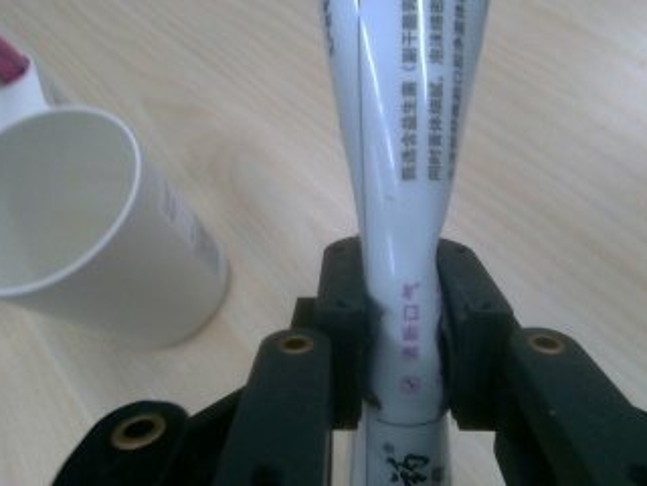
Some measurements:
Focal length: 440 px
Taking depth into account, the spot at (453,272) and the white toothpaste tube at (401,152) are 2.5 cm apart.
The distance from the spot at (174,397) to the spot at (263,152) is 14.7 cm.
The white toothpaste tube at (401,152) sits 7.7 cm from the camera.
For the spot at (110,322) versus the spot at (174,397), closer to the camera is the spot at (110,322).
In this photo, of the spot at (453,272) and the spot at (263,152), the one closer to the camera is the spot at (453,272).
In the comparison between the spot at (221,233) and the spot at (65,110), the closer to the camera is the spot at (65,110).
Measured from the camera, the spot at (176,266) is 18.7 cm away.
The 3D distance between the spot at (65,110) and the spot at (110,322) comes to 8.5 cm.
